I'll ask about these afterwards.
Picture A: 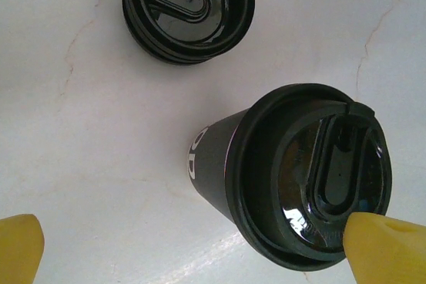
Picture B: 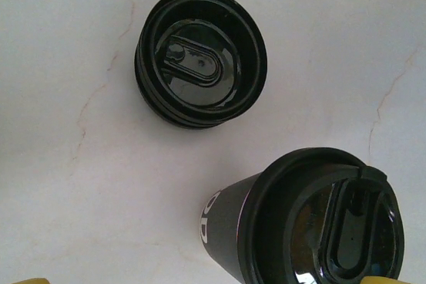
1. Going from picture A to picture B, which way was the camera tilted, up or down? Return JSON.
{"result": "up"}
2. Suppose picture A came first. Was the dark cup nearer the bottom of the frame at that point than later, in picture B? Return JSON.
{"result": "no"}
